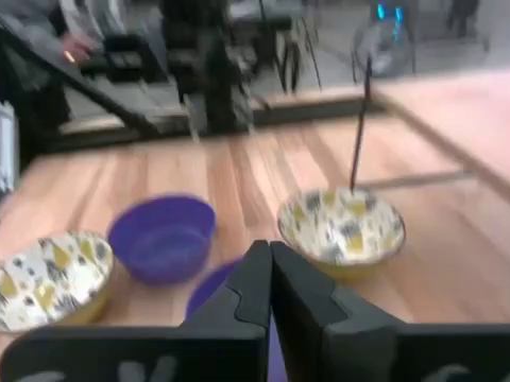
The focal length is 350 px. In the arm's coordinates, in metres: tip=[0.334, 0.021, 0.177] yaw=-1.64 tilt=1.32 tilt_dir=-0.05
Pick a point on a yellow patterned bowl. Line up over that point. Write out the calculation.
Yellow patterned bowl: at (341, 226)
Going straight down, the gripper lands: below the image
Offset right in the image ~ 0.099 m
Offset up in the image ~ 0.220 m
Image right, in the arm's axes = (cos(yaw), sin(yaw)) = (cos(-1.64), sin(-1.64)) = (-0.069, -0.998)
Image up, in the arm's axes = (-sin(yaw), cos(yaw)) = (0.998, -0.069)
Move = offset right * image right + offset up * image up = 0.099 * (-0.069, -0.998) + 0.220 * (0.998, -0.069) = (0.213, -0.114) m
New position = tip + move = (0.334, 0.021) + (0.213, -0.114) = (0.547, -0.093) m
Length of the move = sqrt(0.213**2 + (-0.114)**2) = 0.242 m
Lined up before the move (within 0.02 m)? 0.242 >= 0.02, so no
